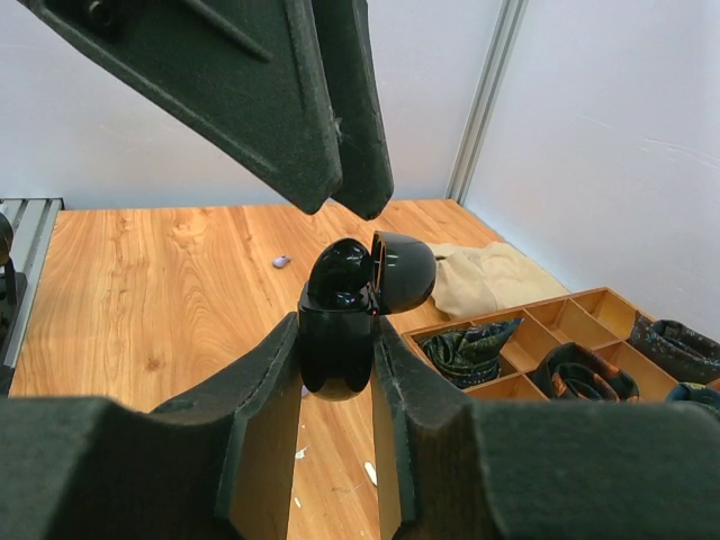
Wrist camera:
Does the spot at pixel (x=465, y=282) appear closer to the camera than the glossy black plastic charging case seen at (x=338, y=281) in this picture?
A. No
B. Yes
A
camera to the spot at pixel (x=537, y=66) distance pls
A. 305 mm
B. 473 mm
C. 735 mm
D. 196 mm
C
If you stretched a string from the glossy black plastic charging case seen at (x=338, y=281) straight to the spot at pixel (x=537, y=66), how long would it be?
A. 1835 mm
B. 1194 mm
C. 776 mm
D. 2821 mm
C
